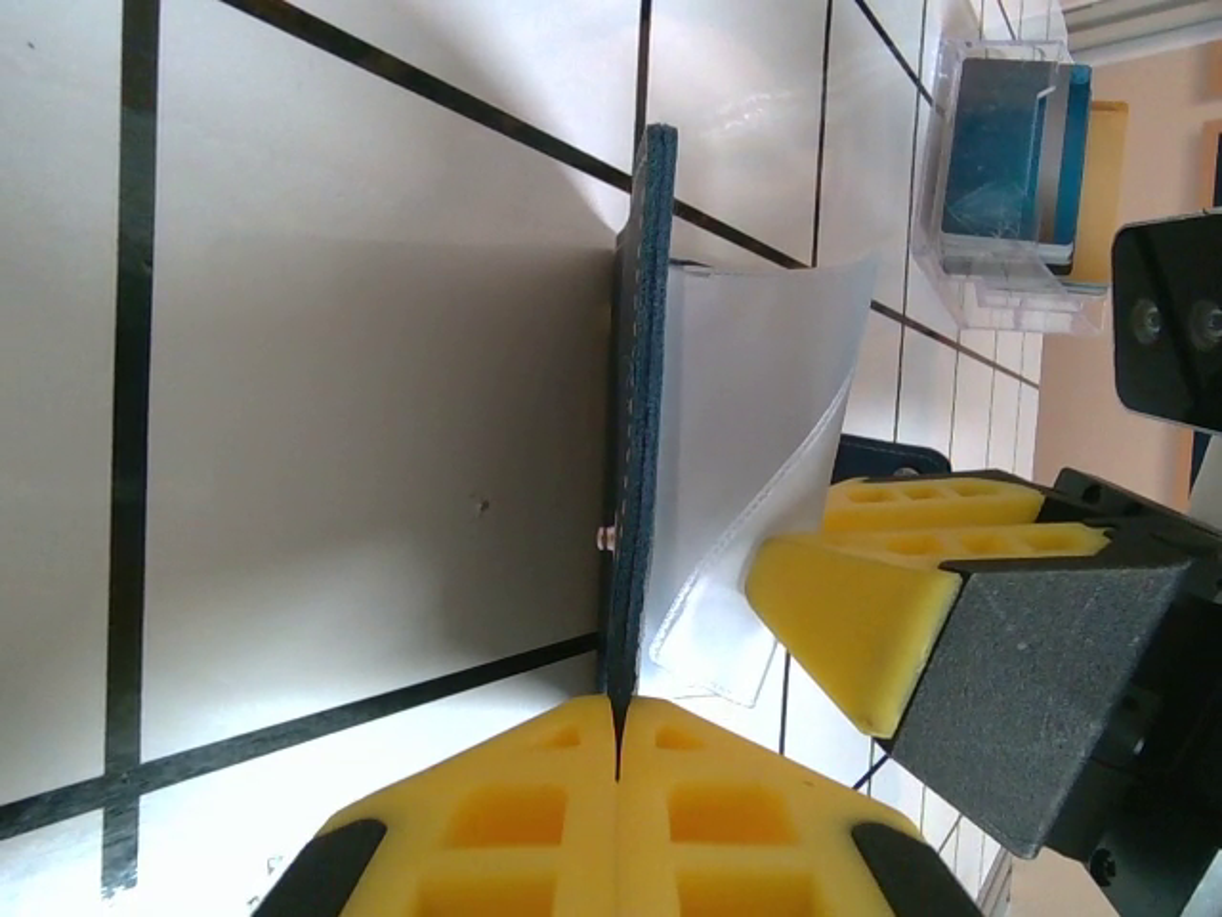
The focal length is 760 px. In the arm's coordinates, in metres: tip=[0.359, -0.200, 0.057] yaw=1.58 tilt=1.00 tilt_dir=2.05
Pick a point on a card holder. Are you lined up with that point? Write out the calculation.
Card holder: at (640, 383)
Going straight down, the gripper lands at: (382, 663)
Offset right in the picture ≈ 0.003 m
Offset up in the picture ≈ 0.044 m
Picture right, in the arm's axes = (cos(yaw), sin(yaw)) = (cos(1.58), sin(1.58)) = (-0.009, 1.000)
Picture up, in the arm's axes = (-sin(yaw), cos(yaw)) = (-1.000, -0.009)
Move = offset right × picture right + offset up × picture up = 0.003 × (-0.009, 1.000) + 0.044 × (-1.000, -0.009) = (-0.044, 0.003) m
Goal = tip + move = (0.359, -0.200) + (-0.044, 0.003) = (0.315, -0.197) m
Distance to move = √((-0.044)² + 0.003²) = 0.044 m
Lined up (within 0.02 m)? 0.044 ≥ 0.02, so no
